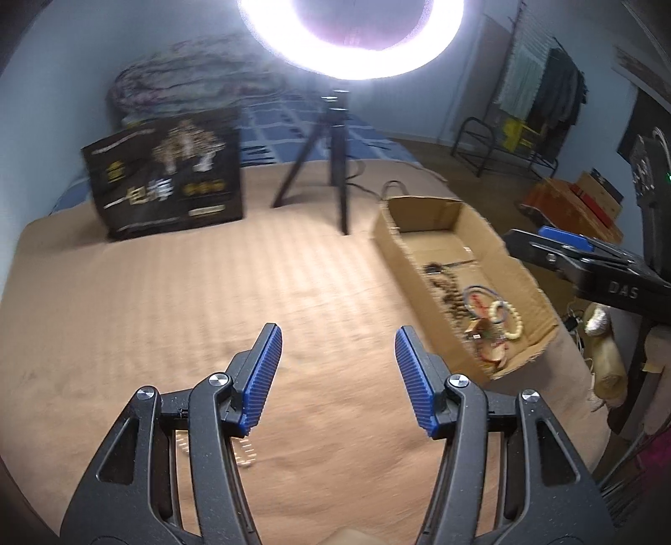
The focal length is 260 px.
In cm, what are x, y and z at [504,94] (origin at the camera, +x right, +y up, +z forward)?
(119.1, 120.5, 123.6)

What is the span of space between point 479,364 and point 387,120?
6.221 feet

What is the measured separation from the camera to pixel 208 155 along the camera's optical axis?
0.289 m

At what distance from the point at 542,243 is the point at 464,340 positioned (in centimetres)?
11.4

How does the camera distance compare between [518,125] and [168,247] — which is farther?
[518,125]

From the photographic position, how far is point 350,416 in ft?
0.668

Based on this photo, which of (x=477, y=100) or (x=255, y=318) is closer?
(x=255, y=318)

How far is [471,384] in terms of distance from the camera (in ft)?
0.233

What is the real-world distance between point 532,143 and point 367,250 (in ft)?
7.603

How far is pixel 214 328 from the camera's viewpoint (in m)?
0.239

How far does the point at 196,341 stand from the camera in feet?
0.739

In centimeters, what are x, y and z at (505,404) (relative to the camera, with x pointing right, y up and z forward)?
(5.7, -4.7, 6.4)

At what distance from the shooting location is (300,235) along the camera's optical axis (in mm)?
357

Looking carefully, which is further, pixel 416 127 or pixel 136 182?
pixel 416 127

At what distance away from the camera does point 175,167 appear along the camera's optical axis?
0.916 ft

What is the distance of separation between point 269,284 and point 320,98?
117.5 cm

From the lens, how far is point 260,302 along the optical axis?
27.2cm
